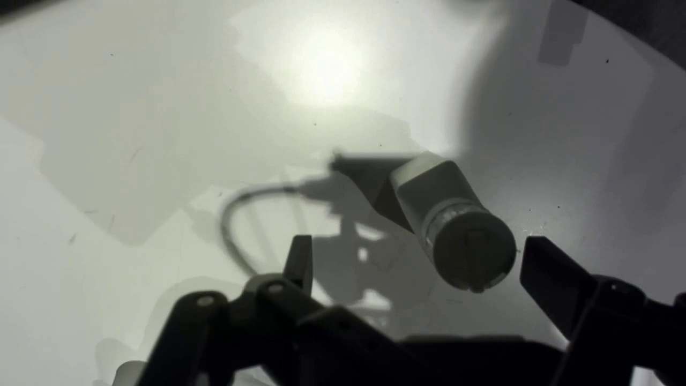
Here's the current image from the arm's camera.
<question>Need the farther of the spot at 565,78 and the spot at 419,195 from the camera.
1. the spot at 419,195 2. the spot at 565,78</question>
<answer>2. the spot at 565,78</answer>
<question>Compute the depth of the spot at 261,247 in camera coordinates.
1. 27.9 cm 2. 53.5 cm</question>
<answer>1. 27.9 cm</answer>
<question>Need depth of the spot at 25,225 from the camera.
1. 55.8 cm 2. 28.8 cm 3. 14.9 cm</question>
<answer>2. 28.8 cm</answer>
